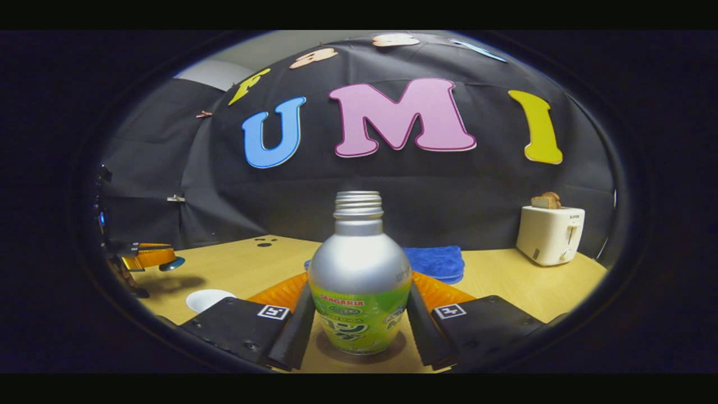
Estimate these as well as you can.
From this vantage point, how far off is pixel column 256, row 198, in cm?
55.5
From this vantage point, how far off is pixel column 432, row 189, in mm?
415
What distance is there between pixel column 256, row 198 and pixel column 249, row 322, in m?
0.601
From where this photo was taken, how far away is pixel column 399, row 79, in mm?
363
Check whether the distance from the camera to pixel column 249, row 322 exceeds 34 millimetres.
Yes.
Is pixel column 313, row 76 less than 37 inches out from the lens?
Yes.
